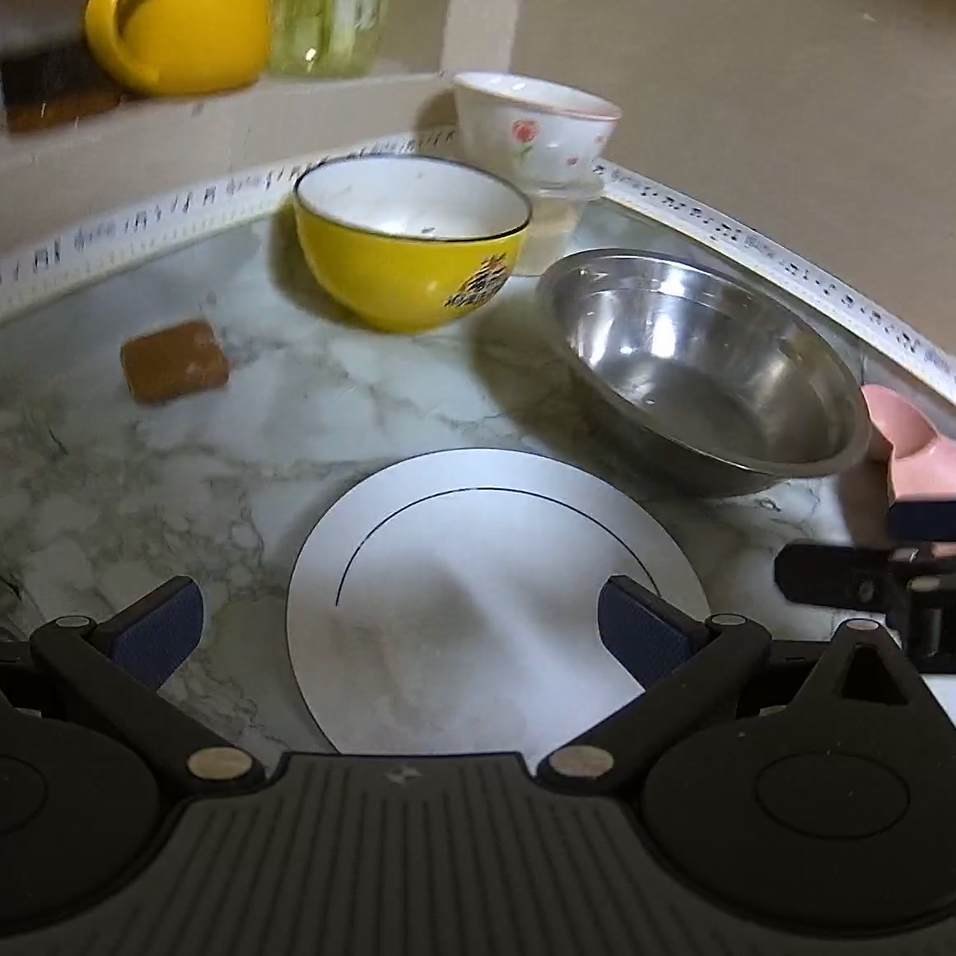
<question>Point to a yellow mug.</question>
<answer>(179, 22)</answer>
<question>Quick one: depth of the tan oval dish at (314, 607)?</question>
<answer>No tan oval dish in this image</answer>
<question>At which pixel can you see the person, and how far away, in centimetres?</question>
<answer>No person in this image</answer>
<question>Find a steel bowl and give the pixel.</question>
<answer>(697, 372)</answer>
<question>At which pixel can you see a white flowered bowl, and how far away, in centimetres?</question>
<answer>(533, 125), 32.5 centimeters</answer>
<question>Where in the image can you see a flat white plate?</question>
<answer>(475, 594)</answer>
